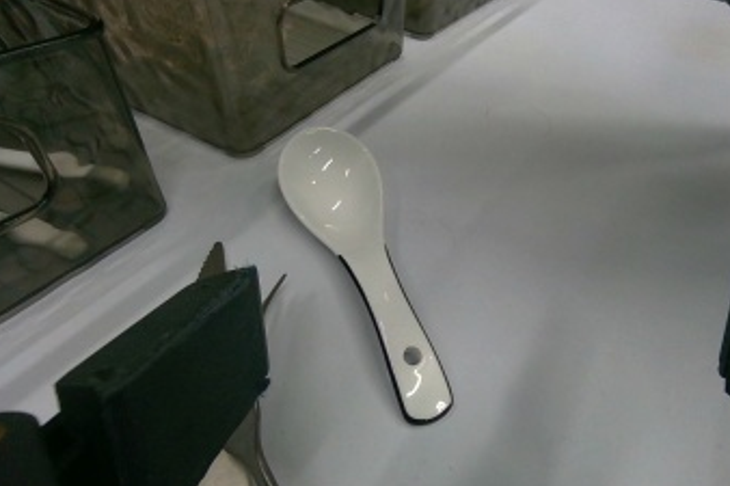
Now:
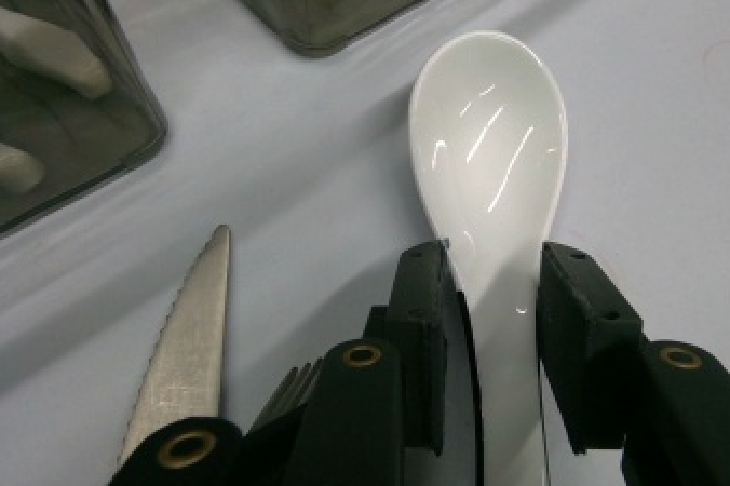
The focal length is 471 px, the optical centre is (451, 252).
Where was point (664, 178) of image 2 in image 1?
[469, 177]
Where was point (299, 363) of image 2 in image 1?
[265, 301]
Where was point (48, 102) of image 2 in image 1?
[112, 185]
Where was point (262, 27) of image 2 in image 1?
[211, 149]
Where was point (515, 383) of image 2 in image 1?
[393, 284]
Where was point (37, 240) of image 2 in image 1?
[100, 271]
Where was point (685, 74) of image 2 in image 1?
[474, 125]
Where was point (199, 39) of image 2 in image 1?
[175, 162]
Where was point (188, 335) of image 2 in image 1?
hidden
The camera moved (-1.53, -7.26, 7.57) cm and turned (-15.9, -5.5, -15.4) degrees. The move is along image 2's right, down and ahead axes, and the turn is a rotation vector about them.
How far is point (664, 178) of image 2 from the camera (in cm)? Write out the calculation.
Match in image 1: (469, 177)
Lens distortion: small
Corrected for the turn = (469, 177) rotated by (15.9, 5.5, 15.4) degrees = (558, 48)
Disparity in y = 48 - 178 = -130 px
Pixels from centre = 48 - 252 = -204 px
Depth = (focal length · move down - pixels from centre · move ahead) / disparity = (471 · (-7.26) - (-204) · 7.57) / (-130) = (-3419.46 - (-1544.28)) / (-130) = -1875.18 / (-130) = 14.4 cm
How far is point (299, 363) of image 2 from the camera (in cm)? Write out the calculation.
Match in image 1: (265, 301)
Lens distortion: small
Corrected for the turn = (265, 301) rotated by (15.9, 5.5, 15.4) degrees = (323, 126)
Disparity in y = 126 - 363 = -237 px
Pixels from centre = 126 - 252 = -126 px
Depth = (focal length · move down - pixels from centre · move ahead) / disparity = (471 · (-7.26) - (-126) · 7.57) / (-237) = (-3419.46 - (-953.82)) / (-237) = -2465.64 / (-237) = 10.4 cm
